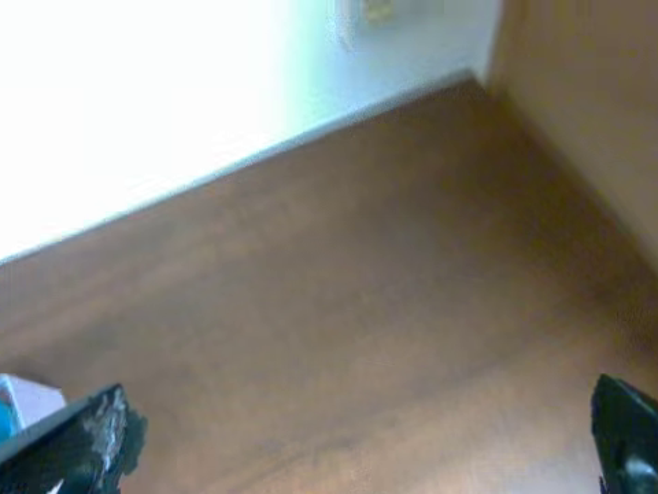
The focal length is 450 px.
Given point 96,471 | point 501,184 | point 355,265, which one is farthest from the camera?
point 501,184

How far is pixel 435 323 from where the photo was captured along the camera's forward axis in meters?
0.531

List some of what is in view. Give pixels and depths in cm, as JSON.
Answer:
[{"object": "white wall", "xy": [115, 110], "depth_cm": 51.6}]

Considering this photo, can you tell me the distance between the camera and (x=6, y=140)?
1.608ft

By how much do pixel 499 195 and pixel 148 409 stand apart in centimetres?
52.0

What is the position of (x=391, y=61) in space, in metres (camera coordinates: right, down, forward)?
(0.090, -0.266, 0.633)

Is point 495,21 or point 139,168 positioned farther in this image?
point 495,21

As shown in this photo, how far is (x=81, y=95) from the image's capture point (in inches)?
19.09

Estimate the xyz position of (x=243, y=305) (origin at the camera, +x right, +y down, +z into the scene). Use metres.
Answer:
(-0.107, 0.073, 0.564)

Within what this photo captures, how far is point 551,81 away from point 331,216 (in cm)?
36.0

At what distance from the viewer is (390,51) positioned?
61.7 cm

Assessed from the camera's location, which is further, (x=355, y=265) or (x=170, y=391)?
(x=355, y=265)

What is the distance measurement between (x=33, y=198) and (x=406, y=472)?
55.1cm

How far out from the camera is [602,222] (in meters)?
0.573

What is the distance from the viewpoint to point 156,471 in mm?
481

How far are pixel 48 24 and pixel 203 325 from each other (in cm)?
35.1

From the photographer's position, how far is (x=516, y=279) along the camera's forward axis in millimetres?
547

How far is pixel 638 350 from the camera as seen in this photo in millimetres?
493
